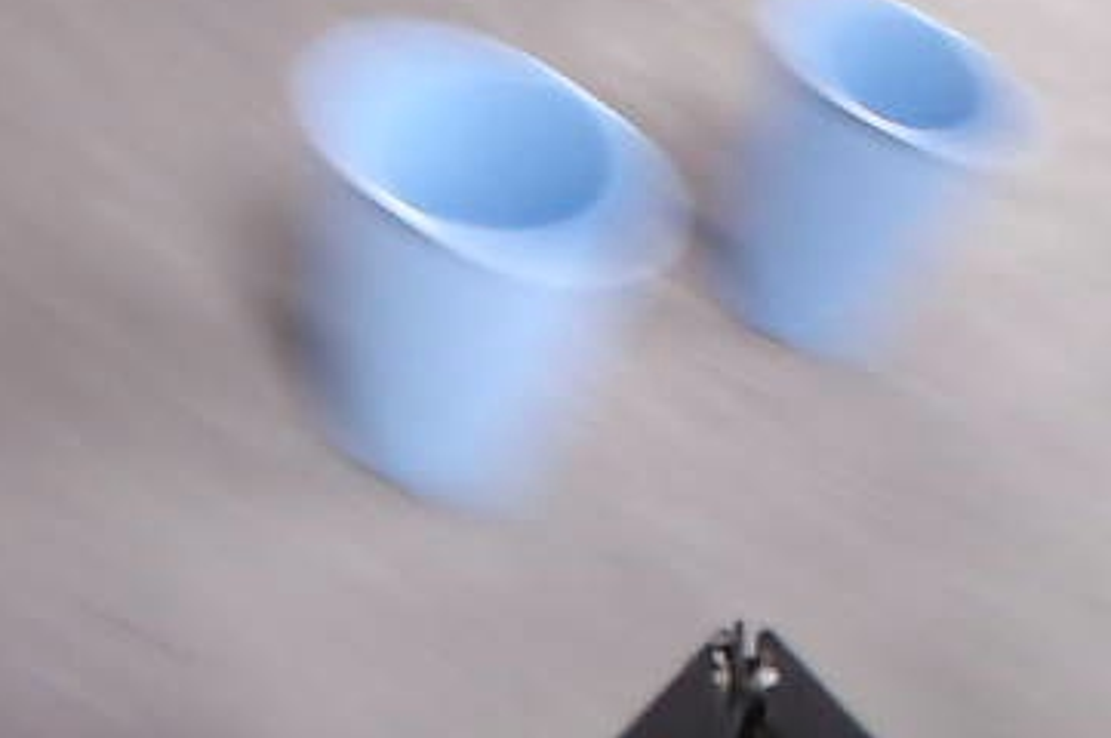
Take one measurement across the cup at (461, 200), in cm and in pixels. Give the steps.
Real span ≈ 12.6 cm
Opposite edges: (326, 427), (543, 65)
Span in the image = √((543 − 326)² + (427 − 65)²) = 422 px
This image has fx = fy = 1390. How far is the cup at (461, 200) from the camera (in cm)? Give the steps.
Depth = focal length × real span / span in the image = 1390 × 12.6 / 422 = 41.5 cm
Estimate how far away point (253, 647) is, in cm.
35.8
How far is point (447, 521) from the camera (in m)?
0.406
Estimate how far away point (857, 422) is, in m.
0.497
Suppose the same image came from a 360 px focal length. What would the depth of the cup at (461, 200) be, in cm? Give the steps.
Depth = focal length × real span / span in the image = 360 × 12.6 / 422 = 10.7 cm
